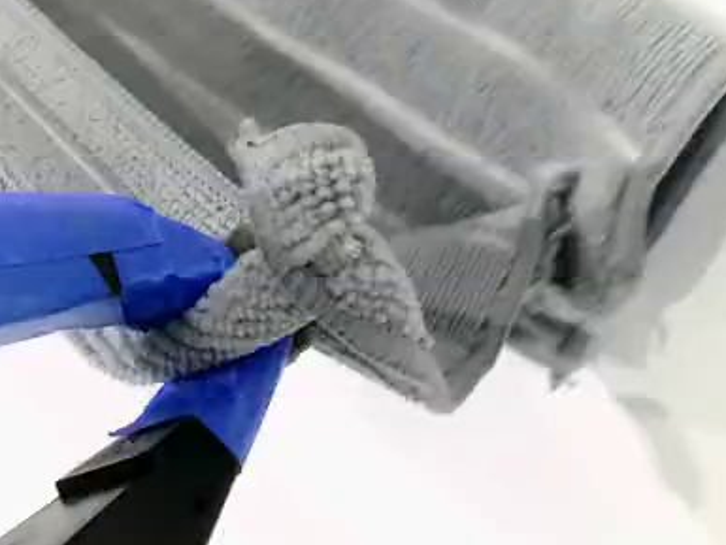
Q: What's the distance to pixel <683, 68> from the camera position?
A: Roughly 16.0 centimetres.
Q: Camera-to-pixel <527, 383> range?
A: Roughly 20.9 centimetres.
Q: What's the straight distance from pixel <615, 99> over to pixel <527, 383>?
A: Roughly 7.5 centimetres.
Q: Camera-to-pixel <615, 99> range?
A: Roughly 16.6 centimetres.
Q: Is pixel <685, 395> at a shallower depth than pixel <48, 372>?
A: Yes.
